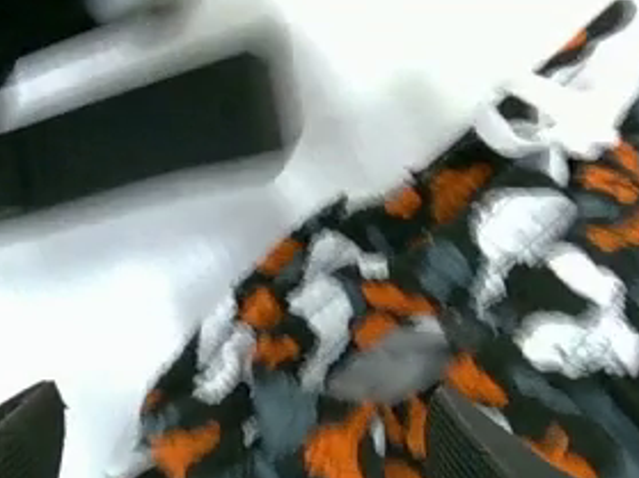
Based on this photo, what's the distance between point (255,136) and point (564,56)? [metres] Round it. About 0.20m.
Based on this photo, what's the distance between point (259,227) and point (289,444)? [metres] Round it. About 0.08m.
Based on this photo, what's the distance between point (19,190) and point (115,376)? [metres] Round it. About 0.15m.
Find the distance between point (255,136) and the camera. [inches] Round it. I'd say 6in.
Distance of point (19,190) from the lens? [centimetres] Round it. That's 16cm.
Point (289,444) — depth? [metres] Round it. Close to 0.27m.
